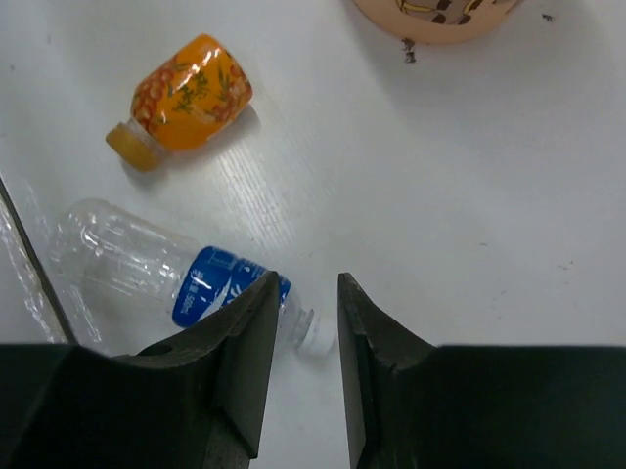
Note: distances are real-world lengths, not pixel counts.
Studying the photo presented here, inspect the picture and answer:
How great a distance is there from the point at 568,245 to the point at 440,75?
20.6cm

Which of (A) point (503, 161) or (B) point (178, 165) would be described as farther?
(A) point (503, 161)

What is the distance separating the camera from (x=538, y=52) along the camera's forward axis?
0.401 metres

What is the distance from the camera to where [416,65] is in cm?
37.9

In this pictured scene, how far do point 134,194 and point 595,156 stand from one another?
442 mm

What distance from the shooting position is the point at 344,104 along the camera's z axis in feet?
1.186

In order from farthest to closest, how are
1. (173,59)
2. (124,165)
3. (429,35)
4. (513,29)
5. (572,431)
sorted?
(513,29)
(429,35)
(124,165)
(173,59)
(572,431)

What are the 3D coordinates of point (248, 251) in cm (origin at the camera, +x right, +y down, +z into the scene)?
(-6.1, 1.7, 32.4)

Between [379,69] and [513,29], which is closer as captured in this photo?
[379,69]

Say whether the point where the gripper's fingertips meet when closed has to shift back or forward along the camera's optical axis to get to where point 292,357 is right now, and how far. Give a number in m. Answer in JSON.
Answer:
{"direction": "forward", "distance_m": 0.164}

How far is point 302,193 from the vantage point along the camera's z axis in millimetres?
340

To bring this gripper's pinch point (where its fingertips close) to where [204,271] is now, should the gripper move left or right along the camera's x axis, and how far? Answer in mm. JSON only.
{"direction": "left", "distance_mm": 74}

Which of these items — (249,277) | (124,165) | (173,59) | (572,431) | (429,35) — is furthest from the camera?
(429,35)

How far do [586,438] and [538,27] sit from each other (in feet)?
1.618

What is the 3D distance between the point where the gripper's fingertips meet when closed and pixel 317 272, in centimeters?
18.0

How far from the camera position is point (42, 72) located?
1.089ft

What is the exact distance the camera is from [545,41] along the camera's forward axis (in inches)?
15.95

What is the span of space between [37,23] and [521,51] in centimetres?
46.8

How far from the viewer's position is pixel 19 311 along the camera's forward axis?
0.292 meters

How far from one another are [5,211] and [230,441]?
335 mm

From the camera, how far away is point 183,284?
260mm

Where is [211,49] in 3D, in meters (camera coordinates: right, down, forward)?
(-0.084, -0.139, 0.290)

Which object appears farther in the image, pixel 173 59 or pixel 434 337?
pixel 434 337

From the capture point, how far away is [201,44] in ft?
0.954

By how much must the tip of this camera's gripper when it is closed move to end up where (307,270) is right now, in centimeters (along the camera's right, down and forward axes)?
(-0.6, 1.4, 17.9)

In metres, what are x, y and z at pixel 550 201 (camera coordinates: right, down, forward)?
(0.221, -0.029, 0.369)
